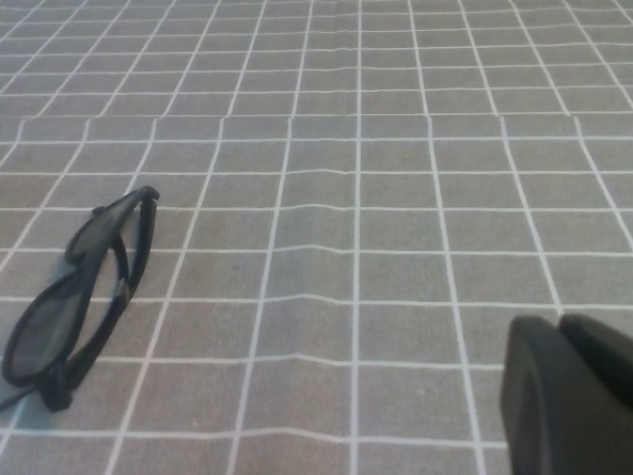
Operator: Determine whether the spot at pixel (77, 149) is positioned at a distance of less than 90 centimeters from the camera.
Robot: yes
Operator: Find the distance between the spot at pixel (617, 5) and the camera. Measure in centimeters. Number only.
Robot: 67.1
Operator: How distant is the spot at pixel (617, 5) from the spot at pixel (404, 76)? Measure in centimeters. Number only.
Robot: 28.4
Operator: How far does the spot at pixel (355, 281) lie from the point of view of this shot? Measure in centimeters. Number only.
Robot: 34.3
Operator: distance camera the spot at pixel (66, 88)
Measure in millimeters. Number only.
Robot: 541
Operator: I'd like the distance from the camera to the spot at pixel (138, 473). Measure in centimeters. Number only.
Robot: 25.4
